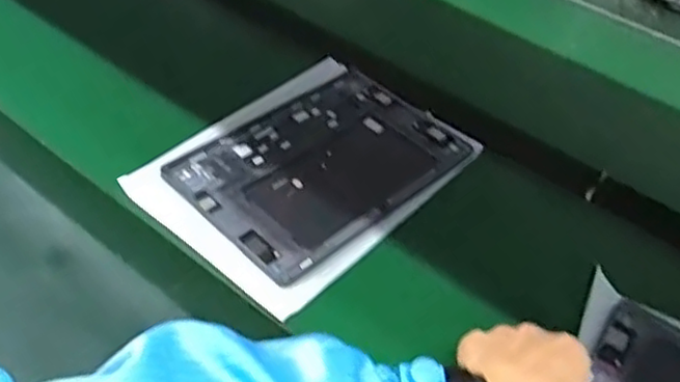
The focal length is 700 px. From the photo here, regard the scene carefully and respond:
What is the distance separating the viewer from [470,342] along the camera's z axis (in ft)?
1.546

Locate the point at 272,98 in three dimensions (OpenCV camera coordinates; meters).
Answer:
(-0.069, -0.094, 0.711)

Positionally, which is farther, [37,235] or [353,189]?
[353,189]

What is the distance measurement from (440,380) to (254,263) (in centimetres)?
23.4

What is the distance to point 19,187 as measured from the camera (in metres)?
0.583

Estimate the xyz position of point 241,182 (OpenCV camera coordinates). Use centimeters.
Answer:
(-8.8, -0.8, 62.9)

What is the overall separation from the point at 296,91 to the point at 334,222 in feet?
0.596

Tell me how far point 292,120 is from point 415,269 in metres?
0.199

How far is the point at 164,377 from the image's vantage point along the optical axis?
29.7cm

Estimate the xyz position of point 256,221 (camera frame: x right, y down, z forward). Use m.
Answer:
(-0.071, 0.026, 0.598)

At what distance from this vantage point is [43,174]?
644 millimetres

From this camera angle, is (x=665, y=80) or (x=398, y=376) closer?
(x=398, y=376)

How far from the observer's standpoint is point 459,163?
0.685 m

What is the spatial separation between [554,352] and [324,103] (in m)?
0.364

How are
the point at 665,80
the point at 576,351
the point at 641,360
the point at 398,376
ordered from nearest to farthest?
1. the point at 398,376
2. the point at 576,351
3. the point at 641,360
4. the point at 665,80

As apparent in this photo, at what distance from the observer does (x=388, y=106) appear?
28.83 inches

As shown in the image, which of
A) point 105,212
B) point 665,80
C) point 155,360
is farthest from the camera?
point 665,80

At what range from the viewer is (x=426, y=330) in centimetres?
56.7

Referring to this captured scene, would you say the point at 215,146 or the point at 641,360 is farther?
the point at 215,146

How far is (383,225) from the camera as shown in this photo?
612mm

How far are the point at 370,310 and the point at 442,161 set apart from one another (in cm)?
18.9

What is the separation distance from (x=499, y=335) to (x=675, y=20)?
0.687 m

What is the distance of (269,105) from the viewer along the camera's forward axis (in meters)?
0.704
